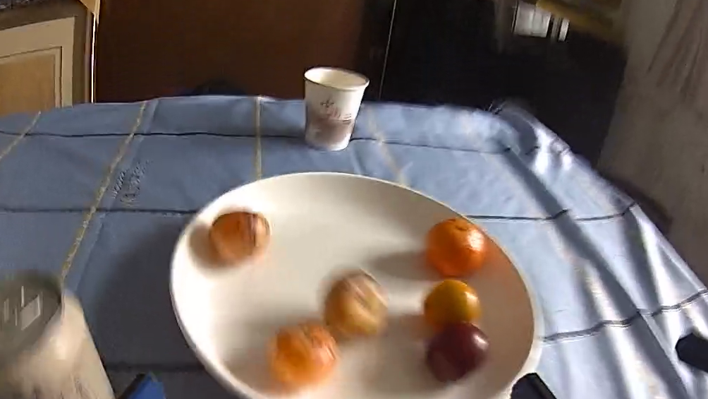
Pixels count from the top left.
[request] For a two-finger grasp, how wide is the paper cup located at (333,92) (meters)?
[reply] 0.061
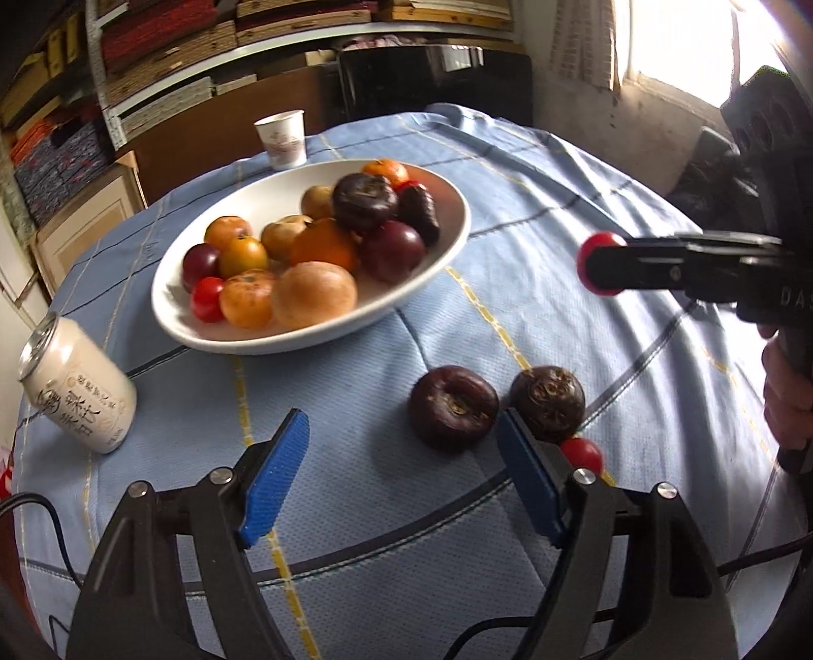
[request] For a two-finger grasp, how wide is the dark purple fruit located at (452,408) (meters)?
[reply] 0.040
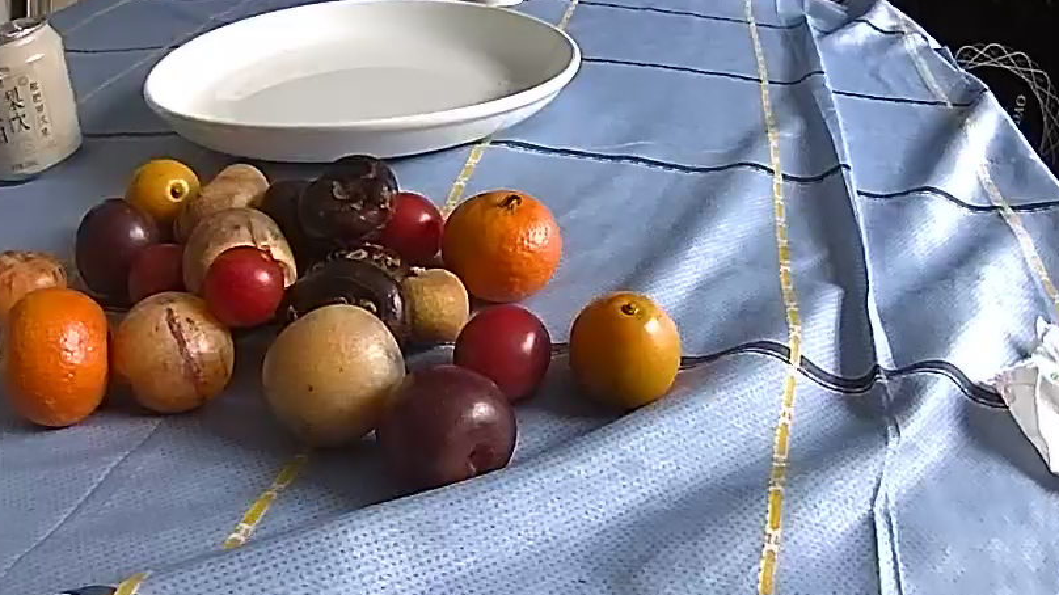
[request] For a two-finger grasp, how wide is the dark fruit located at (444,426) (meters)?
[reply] 0.039
